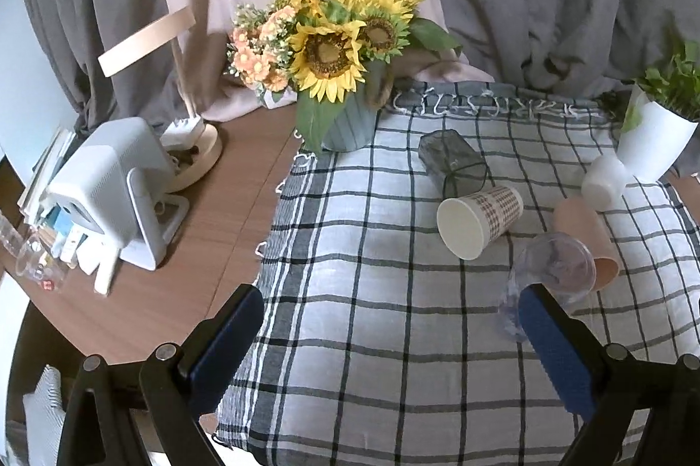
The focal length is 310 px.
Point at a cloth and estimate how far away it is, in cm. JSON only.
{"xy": [381, 369], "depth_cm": 27.6}
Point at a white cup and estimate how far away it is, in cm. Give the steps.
Location: (471, 220)
Edges: (475, 193), (488, 244)
Apparent span = √((488 - 475)² + (244 - 193)²) = 53 px
Physical span ≈ 5.8 cm
Depth = focal length · physical span / apparent span = 310 · 5.8 / 53 = 33.9 cm
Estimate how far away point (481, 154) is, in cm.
48.1
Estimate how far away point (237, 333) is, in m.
0.08
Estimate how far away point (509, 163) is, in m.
0.47
